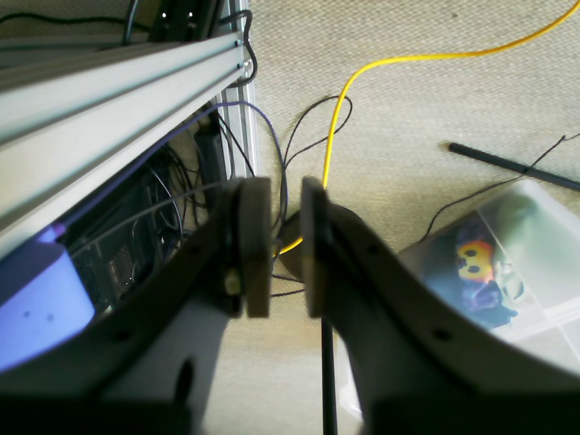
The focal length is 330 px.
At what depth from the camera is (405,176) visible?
690 mm

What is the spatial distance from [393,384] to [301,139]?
624mm

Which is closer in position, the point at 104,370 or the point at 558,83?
the point at 104,370

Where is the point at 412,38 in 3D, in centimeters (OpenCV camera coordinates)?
(20.5, -29.9, 55.6)

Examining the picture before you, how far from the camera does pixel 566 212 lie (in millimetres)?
587

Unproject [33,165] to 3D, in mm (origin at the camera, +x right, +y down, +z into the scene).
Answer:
(-120, -24, 151)

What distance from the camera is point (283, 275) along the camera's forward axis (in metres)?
0.859

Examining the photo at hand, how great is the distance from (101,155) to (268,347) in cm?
93.4

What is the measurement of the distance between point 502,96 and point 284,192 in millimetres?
442

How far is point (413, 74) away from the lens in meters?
0.586

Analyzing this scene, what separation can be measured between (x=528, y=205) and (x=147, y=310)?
735mm

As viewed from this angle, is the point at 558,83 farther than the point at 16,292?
Yes

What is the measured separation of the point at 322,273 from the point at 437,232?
73.1cm

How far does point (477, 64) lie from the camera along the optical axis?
57.2 centimetres

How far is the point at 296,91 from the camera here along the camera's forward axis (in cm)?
61.3

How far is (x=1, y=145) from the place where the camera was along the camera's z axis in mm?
135

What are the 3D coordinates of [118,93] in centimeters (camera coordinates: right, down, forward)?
(-11.2, -8.0, 21.2)

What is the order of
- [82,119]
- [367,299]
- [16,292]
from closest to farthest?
[367,299] < [16,292] < [82,119]

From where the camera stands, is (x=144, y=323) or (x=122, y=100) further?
(x=122, y=100)

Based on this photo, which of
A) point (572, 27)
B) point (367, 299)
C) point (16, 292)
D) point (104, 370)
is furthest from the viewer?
point (572, 27)

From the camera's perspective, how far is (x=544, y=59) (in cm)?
56.1

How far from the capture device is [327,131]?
0.649m

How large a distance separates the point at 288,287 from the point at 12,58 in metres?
0.749
